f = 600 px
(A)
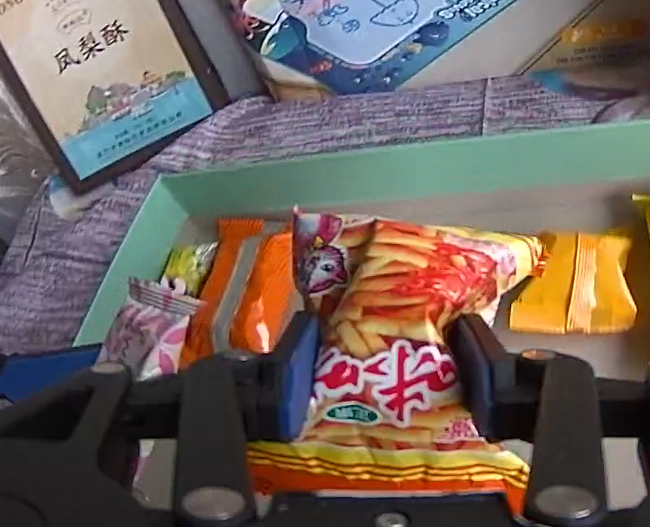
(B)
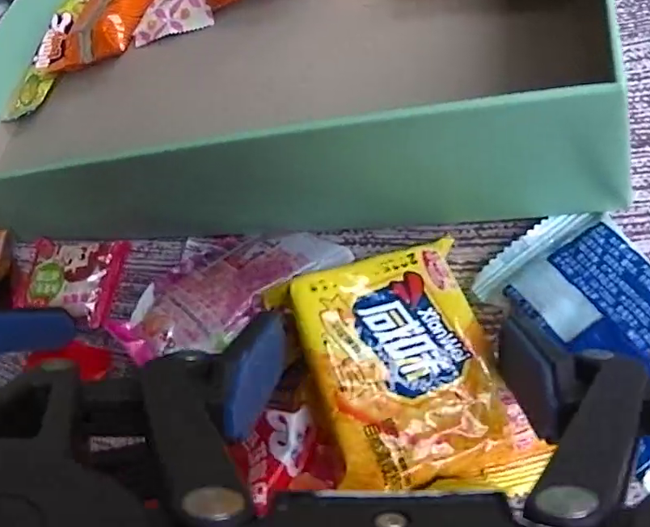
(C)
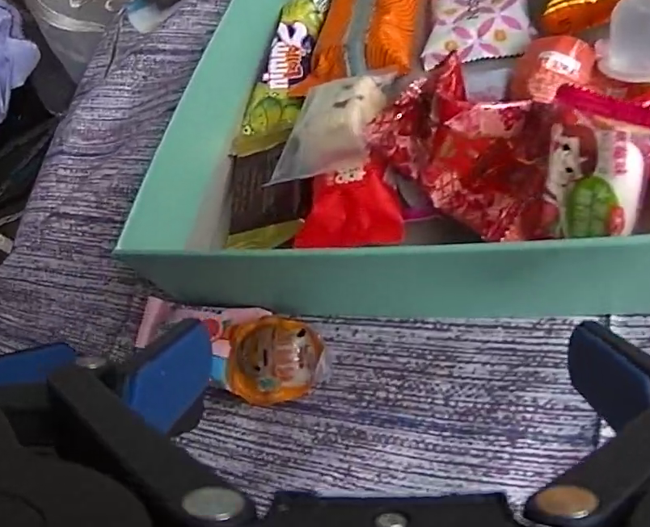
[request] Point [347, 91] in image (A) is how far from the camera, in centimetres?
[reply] The estimated depth of point [347, 91] in image (A) from the camera is 45.7 centimeters.
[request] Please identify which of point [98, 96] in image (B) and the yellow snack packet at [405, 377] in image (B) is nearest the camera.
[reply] The nearer to the camera, of point [98, 96] in image (B) and the yellow snack packet at [405, 377] in image (B), is the yellow snack packet at [405, 377] in image (B).
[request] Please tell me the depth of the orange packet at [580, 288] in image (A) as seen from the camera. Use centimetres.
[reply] The orange packet at [580, 288] in image (A) appears at a camera distance of 25.7 centimeters.
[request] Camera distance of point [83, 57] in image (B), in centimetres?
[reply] Point [83, 57] in image (B) has a depth from the camera of 34.5 centimeters.
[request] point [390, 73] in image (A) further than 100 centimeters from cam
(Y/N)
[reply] N.
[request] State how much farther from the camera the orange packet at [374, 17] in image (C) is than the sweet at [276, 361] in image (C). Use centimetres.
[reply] The orange packet at [374, 17] in image (C) is more remote from the camera than the sweet at [276, 361] in image (C) by 6.3 centimeters.
